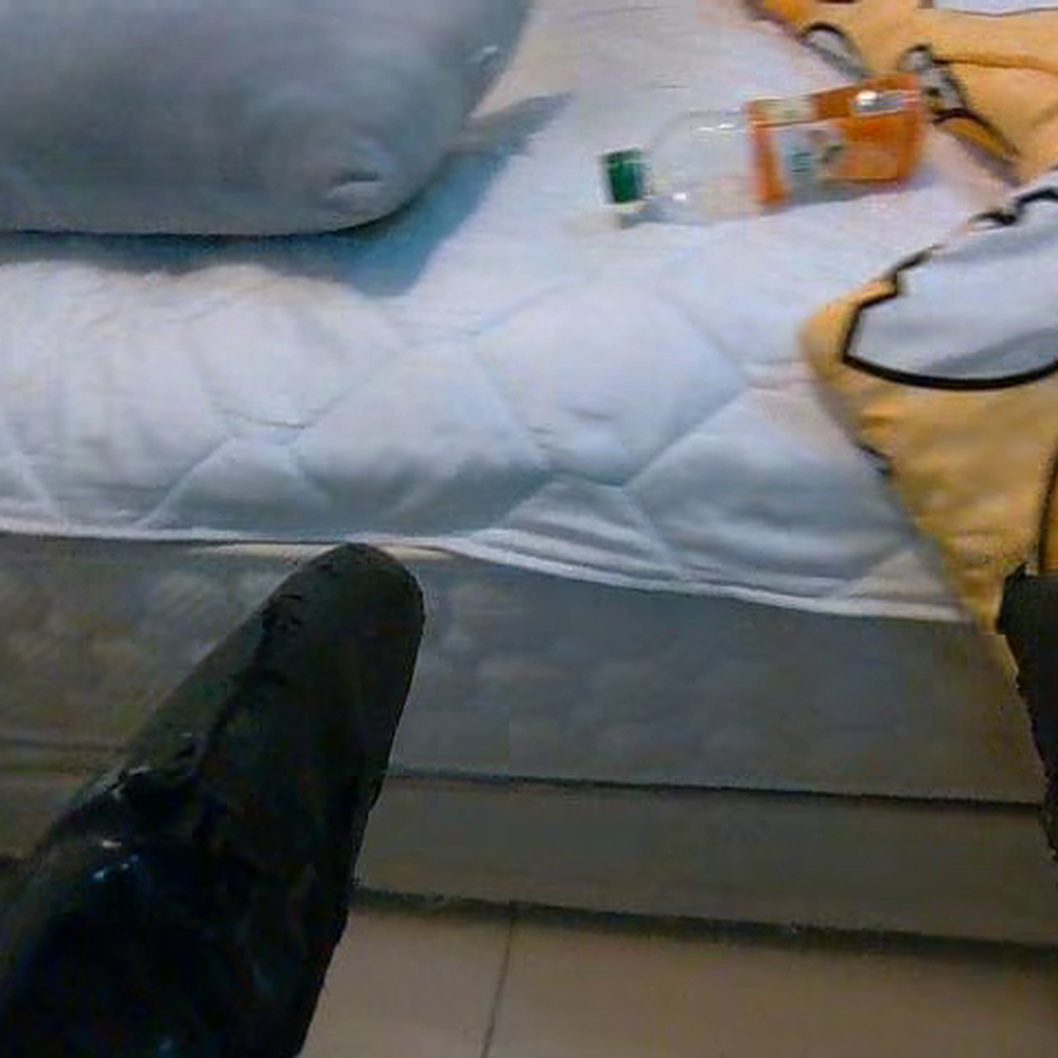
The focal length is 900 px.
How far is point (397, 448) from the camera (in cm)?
44.4
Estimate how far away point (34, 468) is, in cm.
49.5
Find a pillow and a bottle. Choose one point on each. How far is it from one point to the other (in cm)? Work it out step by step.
Pillow: at (100, 115), depth ≈ 48.8 cm
Bottle: at (717, 164), depth ≈ 49.1 cm
Gap in the image plane ≈ 33.6 cm
Depth gap = 49.1 − 48.8 = 0.3 cm
Distance = √(gap in the image plane² + depth gap²) = √(33.6² + 0.3²) = 33.6 cm
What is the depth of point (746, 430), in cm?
41.8
